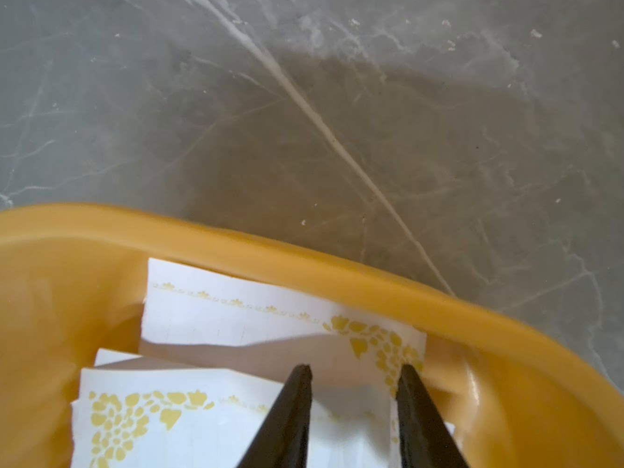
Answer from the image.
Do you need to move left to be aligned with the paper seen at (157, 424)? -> Yes
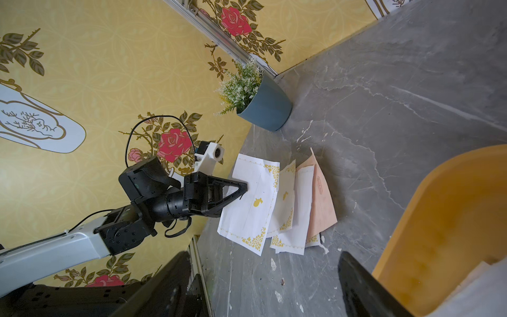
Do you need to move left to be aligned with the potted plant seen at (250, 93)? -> Yes
